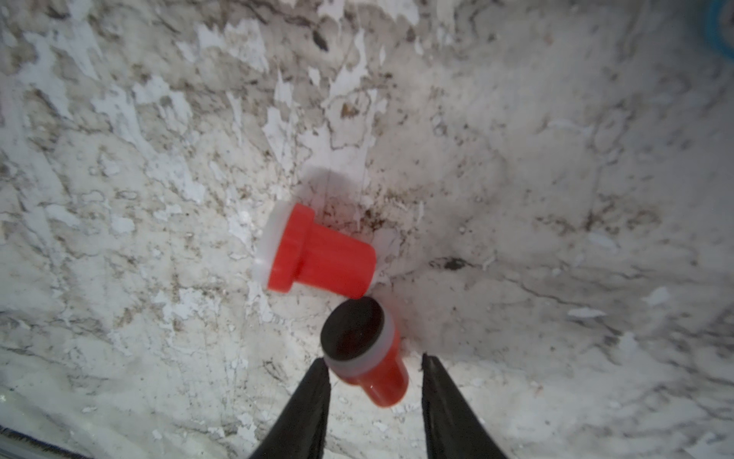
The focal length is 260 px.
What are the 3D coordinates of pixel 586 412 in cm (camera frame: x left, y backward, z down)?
(-9.1, -10.8, 7.2)

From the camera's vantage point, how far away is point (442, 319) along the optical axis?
0.327 feet

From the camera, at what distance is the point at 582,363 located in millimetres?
100

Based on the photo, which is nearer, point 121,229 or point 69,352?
point 121,229

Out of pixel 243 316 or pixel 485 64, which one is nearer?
pixel 485 64

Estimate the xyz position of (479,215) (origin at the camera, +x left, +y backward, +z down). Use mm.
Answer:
(-37, -85, -4)

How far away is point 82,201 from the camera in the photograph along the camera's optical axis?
101 millimetres

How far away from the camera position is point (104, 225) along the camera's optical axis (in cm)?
10.4

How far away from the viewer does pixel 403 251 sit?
9.2 centimetres

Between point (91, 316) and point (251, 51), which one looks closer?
point (251, 51)

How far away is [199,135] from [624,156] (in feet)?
0.437

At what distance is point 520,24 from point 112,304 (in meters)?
0.186

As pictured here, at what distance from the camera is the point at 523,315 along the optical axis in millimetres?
96

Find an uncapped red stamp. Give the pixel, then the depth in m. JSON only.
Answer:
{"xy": [363, 353], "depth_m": 0.081}

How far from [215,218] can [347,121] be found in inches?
2.38

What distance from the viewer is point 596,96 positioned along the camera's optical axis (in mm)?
71

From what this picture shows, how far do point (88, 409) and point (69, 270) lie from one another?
0.304 ft

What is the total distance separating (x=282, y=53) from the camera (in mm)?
76
